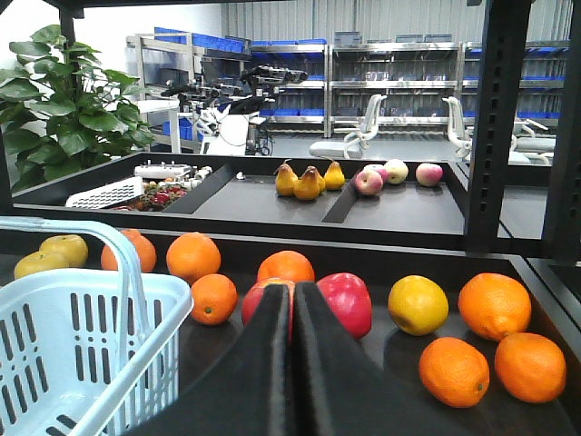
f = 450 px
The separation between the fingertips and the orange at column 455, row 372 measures 43 centimeters.
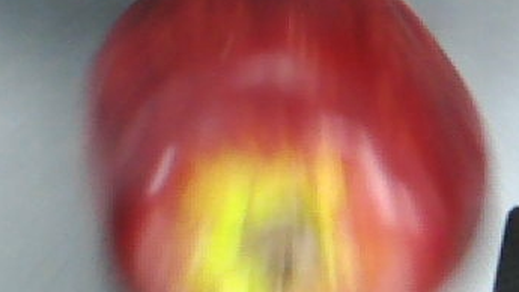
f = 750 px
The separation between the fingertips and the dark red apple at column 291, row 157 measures 2 centimeters.
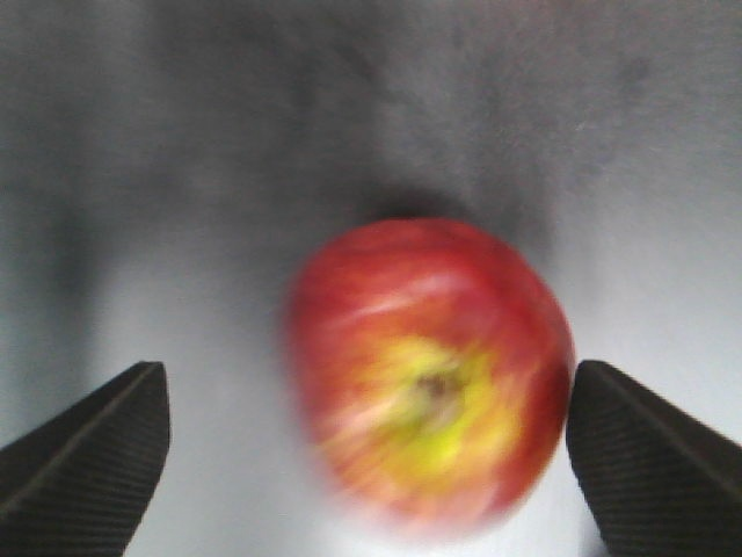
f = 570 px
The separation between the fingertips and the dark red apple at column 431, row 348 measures 2 centimeters.
